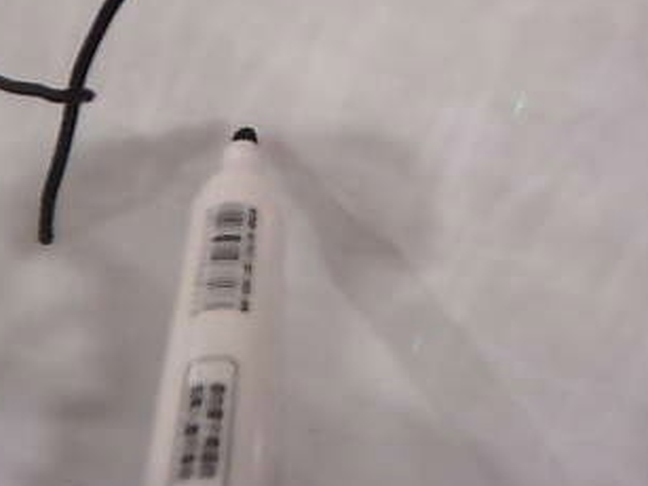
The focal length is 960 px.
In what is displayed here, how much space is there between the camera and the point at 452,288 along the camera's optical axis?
7.48 inches

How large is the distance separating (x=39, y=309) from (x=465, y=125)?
9.9 cm

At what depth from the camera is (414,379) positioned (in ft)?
0.660

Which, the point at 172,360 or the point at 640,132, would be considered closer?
the point at 172,360

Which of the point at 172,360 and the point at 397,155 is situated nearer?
the point at 172,360

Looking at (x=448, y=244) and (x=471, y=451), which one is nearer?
(x=448, y=244)

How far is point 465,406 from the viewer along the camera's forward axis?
0.202 m

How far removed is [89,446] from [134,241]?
0.184ft

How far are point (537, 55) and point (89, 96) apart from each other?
0.273 ft

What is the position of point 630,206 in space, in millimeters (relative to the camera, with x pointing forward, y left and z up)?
(177, -56, 7)

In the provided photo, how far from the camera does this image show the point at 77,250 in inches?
7.75

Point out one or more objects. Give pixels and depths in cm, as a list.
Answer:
- whiteboard (613, 91): 16.8 cm
- marker (207, 408): 11.0 cm

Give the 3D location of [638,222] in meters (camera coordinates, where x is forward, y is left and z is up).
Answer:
(0.179, -0.057, 0.004)

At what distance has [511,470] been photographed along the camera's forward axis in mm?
209

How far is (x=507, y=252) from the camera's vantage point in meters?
0.185

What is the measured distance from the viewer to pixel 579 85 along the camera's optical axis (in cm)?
16.8

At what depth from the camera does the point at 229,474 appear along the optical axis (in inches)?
4.03
